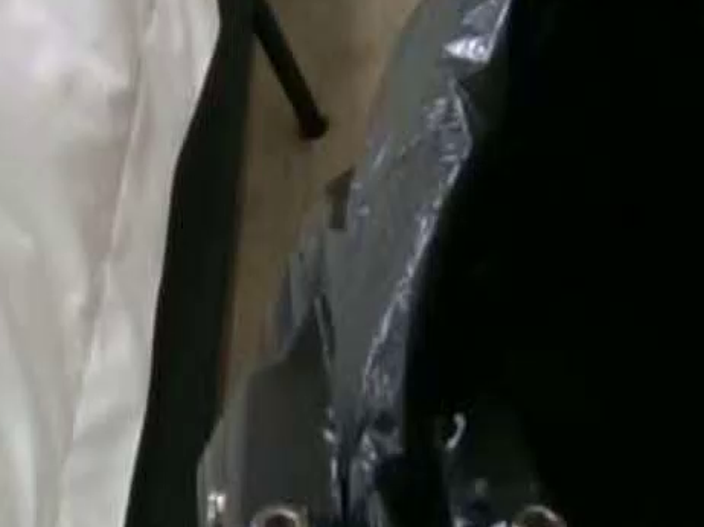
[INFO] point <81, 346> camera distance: 29.8 cm.
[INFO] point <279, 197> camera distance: 85.5 cm.
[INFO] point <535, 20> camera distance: 13.0 cm.
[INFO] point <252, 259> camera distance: 82.8 cm.
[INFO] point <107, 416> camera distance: 30.7 cm.
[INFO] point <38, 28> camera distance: 29.5 cm.
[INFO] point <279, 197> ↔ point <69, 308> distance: 57.0 cm.
